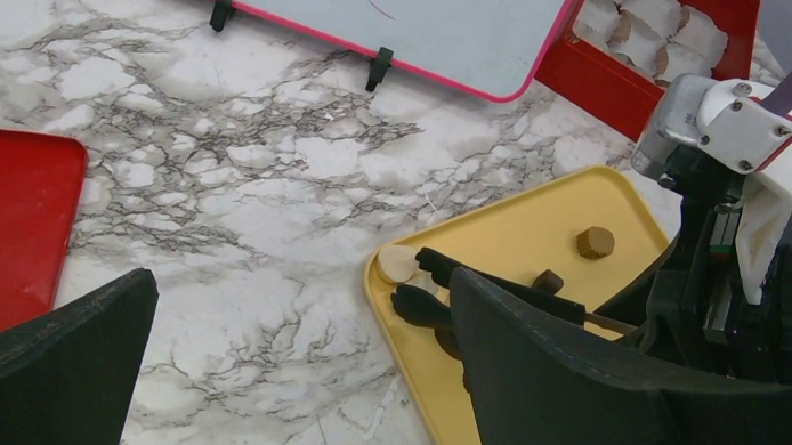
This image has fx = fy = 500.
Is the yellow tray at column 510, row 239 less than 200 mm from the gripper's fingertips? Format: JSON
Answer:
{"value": false}
